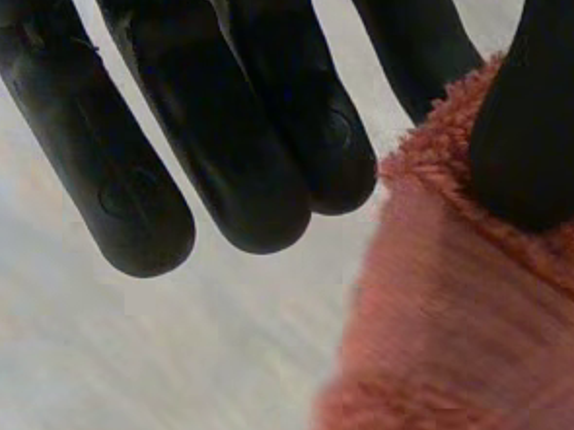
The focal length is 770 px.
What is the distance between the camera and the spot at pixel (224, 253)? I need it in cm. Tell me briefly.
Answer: The camera is 56.0 centimetres from the spot at pixel (224, 253).
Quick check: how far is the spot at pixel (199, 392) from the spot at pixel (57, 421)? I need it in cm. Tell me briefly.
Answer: 10.2 centimetres
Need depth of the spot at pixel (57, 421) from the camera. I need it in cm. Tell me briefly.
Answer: The depth is 54.9 centimetres.
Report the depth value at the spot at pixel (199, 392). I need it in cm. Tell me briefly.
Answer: That's 55.5 centimetres.
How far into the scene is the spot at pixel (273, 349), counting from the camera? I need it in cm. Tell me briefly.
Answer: It's about 55.9 centimetres away.
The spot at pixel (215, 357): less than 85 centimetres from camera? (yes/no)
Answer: Yes
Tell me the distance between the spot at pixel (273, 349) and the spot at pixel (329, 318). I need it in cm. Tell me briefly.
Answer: About 4.7 centimetres.
